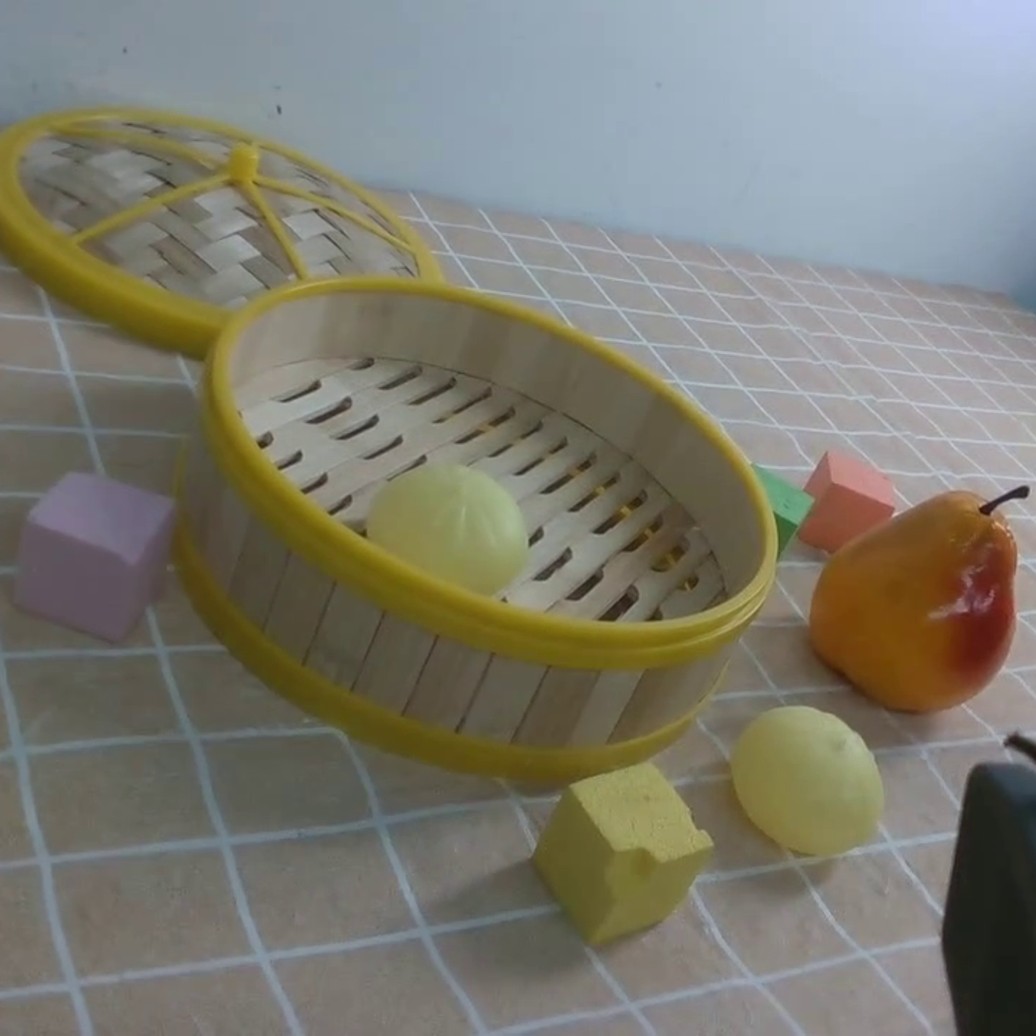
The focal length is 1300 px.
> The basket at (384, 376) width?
20.1 centimeters
